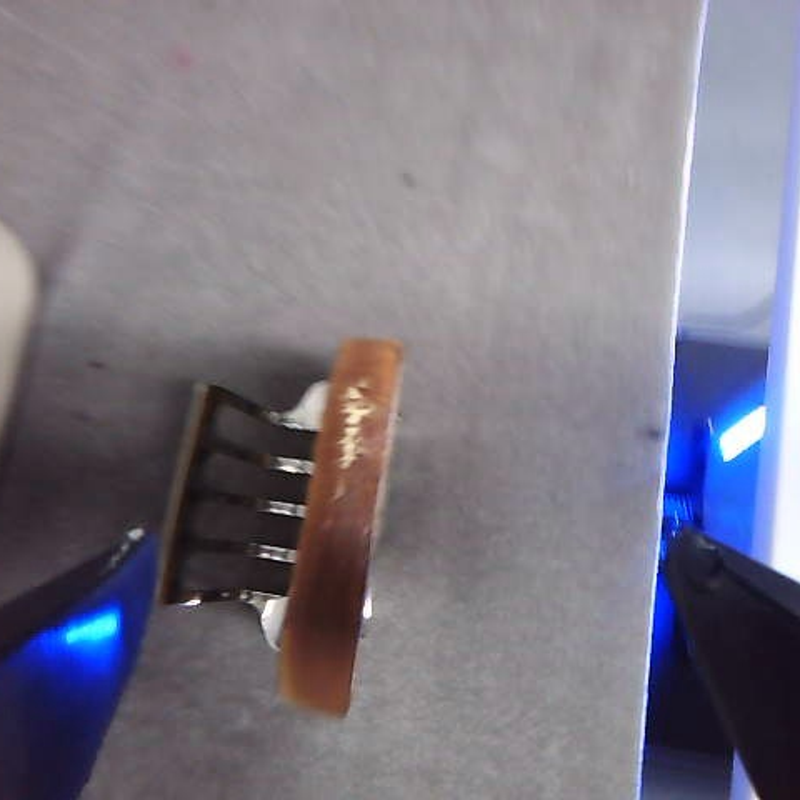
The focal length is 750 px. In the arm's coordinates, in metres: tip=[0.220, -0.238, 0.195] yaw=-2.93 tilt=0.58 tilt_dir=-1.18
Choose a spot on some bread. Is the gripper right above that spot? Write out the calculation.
Bread: at (347, 515)
Going straight down, the gripper lands at: (472, 559)
Gap right in the picture ~ -0.022 m
Gap up in the picture ~ 0.010 m
Picture right, in the arm's axes = (cos(yaw), sin(yaw)) = (cos(-2.93), sin(-2.93)) = (-0.978, -0.210)
Picture up, in the arm's axes = (-sin(yaw), cos(yaw)) = (0.210, -0.978)
Move = gap right * picture right + gap up * picture up = -0.022 * (-0.978, -0.210) + 0.010 * (0.210, -0.978) = (0.024, -0.005) m
Goal = tip + move = (0.220, -0.238) + (0.024, -0.005) = (0.244, -0.243) m
Length of the move = sqrt(0.024**2 + (-0.005)**2) = 0.025 m
Lined up (within 0.02 m)? 0.025 >= 0.02, so no
